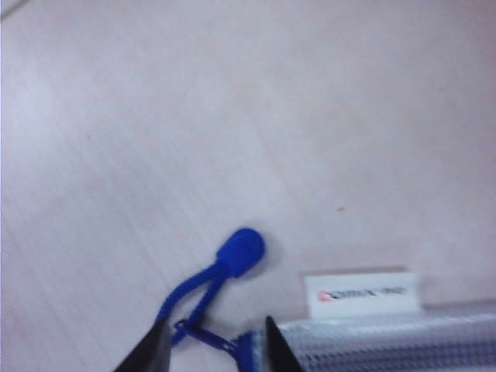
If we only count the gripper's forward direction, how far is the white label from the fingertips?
3.1 centimetres in the pointing direction.
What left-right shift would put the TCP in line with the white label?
5.0 centimetres to the right, approximately.
